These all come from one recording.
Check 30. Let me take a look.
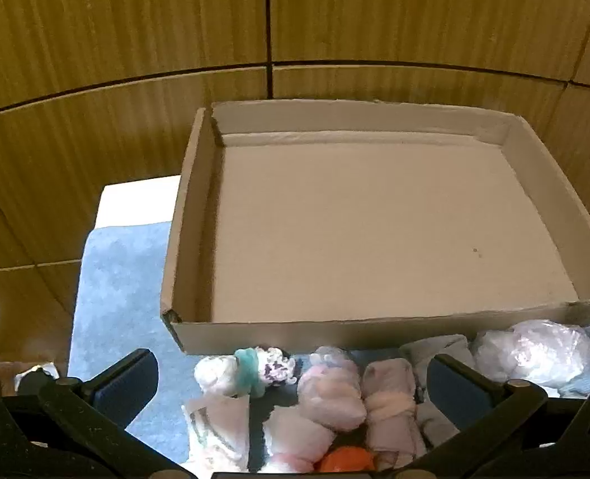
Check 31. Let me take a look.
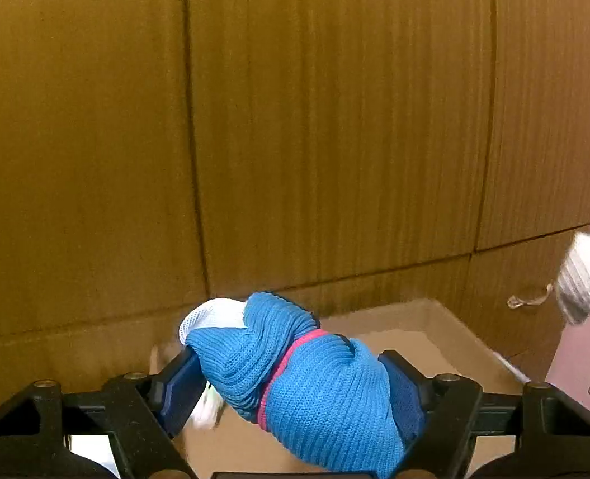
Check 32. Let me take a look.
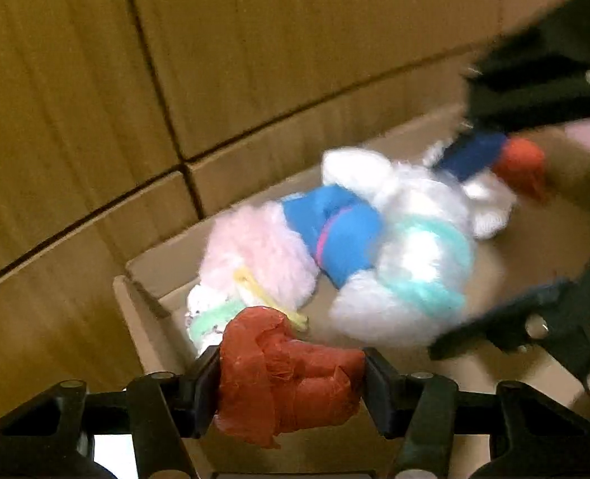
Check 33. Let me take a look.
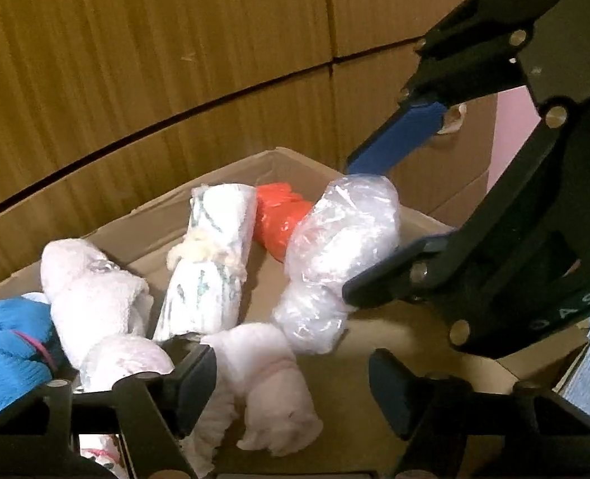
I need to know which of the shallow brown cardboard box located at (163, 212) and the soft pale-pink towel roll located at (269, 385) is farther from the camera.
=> the shallow brown cardboard box
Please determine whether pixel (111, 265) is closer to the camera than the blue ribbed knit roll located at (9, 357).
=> no
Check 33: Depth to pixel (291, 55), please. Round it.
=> about 10 inches
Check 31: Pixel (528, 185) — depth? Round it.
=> about 18 inches
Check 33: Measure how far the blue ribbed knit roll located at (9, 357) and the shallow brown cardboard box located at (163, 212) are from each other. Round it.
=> about 5 inches
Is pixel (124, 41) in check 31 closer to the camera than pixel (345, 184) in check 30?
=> yes
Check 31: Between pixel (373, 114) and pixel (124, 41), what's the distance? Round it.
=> about 9 inches
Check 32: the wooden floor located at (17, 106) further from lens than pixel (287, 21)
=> no
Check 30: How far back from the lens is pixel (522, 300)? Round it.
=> about 11 inches
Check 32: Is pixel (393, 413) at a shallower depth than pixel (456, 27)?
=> yes
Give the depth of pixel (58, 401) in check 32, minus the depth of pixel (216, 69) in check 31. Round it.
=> -9 inches
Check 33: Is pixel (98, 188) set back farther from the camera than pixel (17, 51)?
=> yes
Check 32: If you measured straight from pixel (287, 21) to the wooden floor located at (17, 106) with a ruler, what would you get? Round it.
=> about 5 inches
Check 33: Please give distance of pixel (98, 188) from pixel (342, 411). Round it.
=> about 7 inches
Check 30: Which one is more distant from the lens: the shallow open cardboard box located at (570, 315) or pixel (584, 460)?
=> the shallow open cardboard box located at (570, 315)
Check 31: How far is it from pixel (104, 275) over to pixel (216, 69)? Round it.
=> about 7 inches
